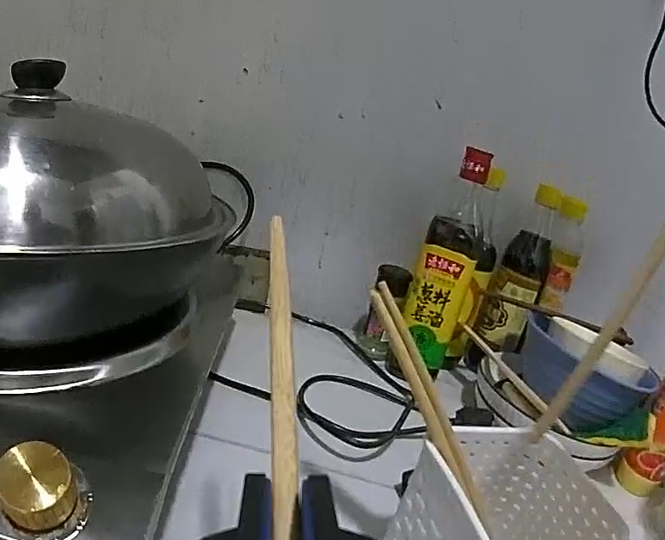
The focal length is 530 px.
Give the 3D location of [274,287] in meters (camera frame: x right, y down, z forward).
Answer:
(-0.020, 0.006, 0.183)

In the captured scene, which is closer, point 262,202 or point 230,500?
point 230,500

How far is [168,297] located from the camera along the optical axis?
0.34m

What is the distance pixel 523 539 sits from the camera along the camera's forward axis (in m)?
0.29

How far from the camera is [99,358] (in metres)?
0.30

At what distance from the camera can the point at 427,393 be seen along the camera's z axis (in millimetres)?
256

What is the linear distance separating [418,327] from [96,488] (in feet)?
1.30

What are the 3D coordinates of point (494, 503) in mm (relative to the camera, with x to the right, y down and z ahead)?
(110, 148, 310)

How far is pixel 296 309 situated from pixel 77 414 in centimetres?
42.6

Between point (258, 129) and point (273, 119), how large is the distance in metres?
0.02

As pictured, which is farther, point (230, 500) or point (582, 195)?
point (582, 195)

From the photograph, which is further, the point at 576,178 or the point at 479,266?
the point at 576,178

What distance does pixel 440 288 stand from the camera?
1.775 feet

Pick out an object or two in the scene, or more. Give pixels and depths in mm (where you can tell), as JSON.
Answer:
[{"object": "wooden chopstick", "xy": [282, 371], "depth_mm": 154}, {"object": "black cable", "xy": [355, 414]}, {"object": "lidded wok", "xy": [28, 216], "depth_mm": 253}, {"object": "white perforated basket", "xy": [510, 534], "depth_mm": 305}]

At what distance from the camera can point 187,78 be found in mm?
579

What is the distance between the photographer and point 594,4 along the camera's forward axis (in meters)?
0.57

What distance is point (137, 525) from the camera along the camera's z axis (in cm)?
21.2

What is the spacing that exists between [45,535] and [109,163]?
219 millimetres
